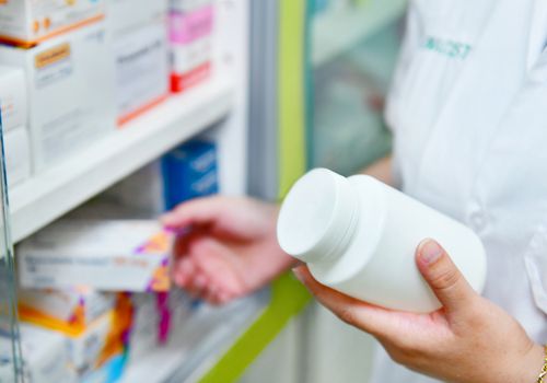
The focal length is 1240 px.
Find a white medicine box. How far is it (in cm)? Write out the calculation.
Location: (16, 155)
Endpoints: (16, 128), (16, 184)
Size in pixels = 184 - 128 = 56 px
True size: about 3.3 cm
Distance from the camera = focal length * true size / size in pixels = 1240 * 3.3 / 56 = 73.1 cm
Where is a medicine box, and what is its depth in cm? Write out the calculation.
Location: (97, 256)
Endpoints: (18, 258), (170, 253)
Size in pixels = sqrt((170 - 18)^2 + (258 - 253)^2) = 152 px
True size: about 10.3 cm
Distance from the camera = focal length * true size / size in pixels = 1240 * 10.3 / 152 = 84.0 cm
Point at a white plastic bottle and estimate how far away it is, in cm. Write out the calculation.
Location: (371, 239)
Endpoints: (281, 208), (485, 278)
Size in pixels = sqrt((485 - 281)^2 + (278 - 208)^2) = 216 px
True size: about 11.8 cm
Distance from the camera = focal length * true size / size in pixels = 1240 * 11.8 / 216 = 67.7 cm
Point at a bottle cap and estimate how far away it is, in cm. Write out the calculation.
Location: (318, 217)
Endpoints: (299, 258), (337, 174)
Size in pixels = sqrt((337 - 299)^2 + (258 - 174)^2) = 92 px
True size: about 5.0 cm
Distance from the camera = focal length * true size / size in pixels = 1240 * 5.0 / 92 = 67.4 cm
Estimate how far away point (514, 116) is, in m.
0.74
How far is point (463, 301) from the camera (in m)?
0.69
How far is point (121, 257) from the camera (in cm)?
83.0
